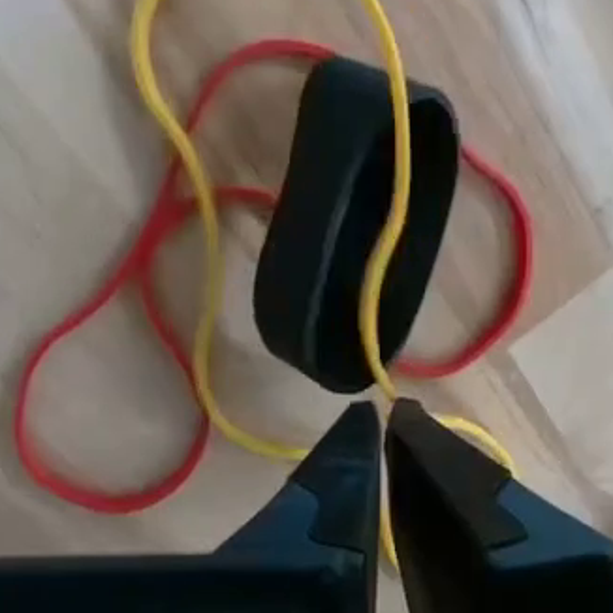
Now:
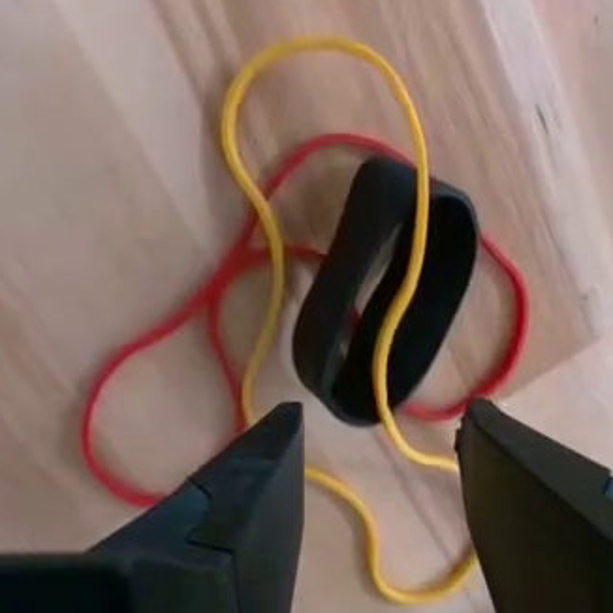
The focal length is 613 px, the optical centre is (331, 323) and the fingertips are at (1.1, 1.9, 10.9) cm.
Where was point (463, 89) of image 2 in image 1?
out of view
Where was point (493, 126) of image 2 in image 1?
[461, 13]
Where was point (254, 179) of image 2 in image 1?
[174, 114]
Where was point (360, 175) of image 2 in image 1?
[308, 94]
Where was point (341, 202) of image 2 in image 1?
[287, 129]
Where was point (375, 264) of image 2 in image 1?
[339, 200]
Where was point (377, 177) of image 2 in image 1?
[332, 94]
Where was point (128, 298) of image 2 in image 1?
[46, 277]
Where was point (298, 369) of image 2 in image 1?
[264, 337]
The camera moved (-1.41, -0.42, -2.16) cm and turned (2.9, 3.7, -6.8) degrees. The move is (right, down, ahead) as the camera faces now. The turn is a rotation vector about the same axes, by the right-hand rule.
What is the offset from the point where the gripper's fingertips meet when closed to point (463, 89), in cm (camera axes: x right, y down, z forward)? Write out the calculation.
In image 1: out of view, so can't triangulate
Depth ≈ 13.1 cm
Right of the camera = (x - centre x) × depth / focal length = (463 - 331) × 13.1 / 613 = 2.8 cm
Down from the camera = (y - centre y) × depth / focal length = (89 - 323) × 13.1 / 613 = -5.0 cm
Offset = (right, down, depth) - fingertips = (2.8, -5.0, 13.1) - (1.1, 1.9, 10.9) = (1.7, -6.9, 2.2) cm
Between the fingers? no
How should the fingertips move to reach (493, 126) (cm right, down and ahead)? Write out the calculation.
In image 1: (461, 13)
Lens distortion: small
Without the rotation = (461, 13) rotated by (-2.9, -3.7, 6.8) degrees = (450, 69)
Shift in y = 69 - 126 = -57 px
Pixels from centre = 69 - 323 = -254 px
Depth = (focal length × move down - pixels from centre × move ahead) / shift = (613 × (-0.42) - (-254) × (-2.16)) / (-57) = (-257.46 - 548.64) / (-57) = -806.1 / (-57) = 14.1 cm
Right of the camera = (x - centre x) × depth / focal length = (493 - 331) × 14.1 / 613 = 3.7 cm
Down from the camera = (y - centre y) × depth / focal length = (126 - 323) × 14.1 / 613 = -4.5 cm
Offset = (right, down, depth) - fingertips = (3.7, -4.5, 14.1) - (1.1, 1.9, 10.9) = (2.6, -6.4, 3.2) cm
Between the fingers? no
